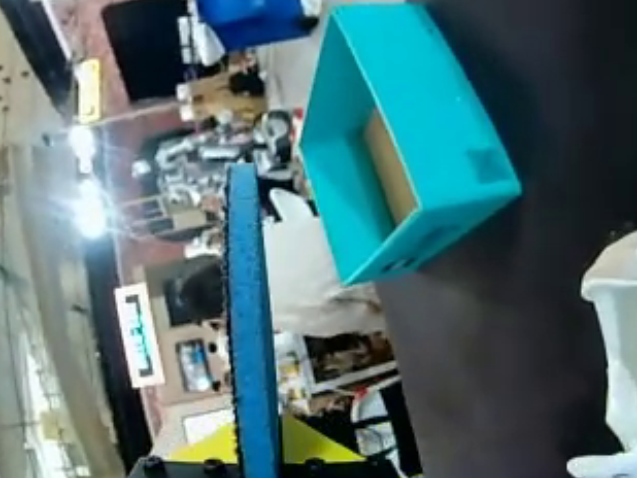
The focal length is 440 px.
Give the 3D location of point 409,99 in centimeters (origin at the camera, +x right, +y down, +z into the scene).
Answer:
(10.5, -15.7, 46.8)

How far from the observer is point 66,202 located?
587.1 cm

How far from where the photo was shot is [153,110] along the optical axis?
583.1cm

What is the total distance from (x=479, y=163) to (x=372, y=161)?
40.2cm

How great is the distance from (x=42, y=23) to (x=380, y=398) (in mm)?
6868

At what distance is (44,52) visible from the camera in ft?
16.97

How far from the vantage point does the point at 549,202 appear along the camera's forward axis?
16.65 inches

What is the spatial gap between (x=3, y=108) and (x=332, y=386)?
6151 mm

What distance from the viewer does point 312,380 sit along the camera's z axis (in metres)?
2.58

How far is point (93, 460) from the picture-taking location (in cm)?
584.1

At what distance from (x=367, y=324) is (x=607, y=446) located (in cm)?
111.1

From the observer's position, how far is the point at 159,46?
5.72 m

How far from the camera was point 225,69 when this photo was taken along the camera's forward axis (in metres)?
5.19

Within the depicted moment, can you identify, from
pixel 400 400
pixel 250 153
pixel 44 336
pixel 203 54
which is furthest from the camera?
pixel 44 336

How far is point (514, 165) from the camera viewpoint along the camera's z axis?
0.47 metres

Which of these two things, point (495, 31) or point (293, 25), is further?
point (293, 25)

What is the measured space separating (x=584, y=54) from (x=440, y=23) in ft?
0.80

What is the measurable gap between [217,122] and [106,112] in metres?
2.07

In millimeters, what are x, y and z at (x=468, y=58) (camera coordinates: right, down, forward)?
(192, -223, 487)

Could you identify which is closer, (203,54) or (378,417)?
(378,417)

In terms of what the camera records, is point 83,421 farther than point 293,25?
Yes

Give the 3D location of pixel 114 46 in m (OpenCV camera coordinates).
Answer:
(-2.969, -2.953, 5.549)

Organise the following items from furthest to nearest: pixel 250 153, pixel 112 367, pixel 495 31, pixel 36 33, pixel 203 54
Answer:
pixel 112 367 > pixel 36 33 > pixel 250 153 > pixel 203 54 > pixel 495 31
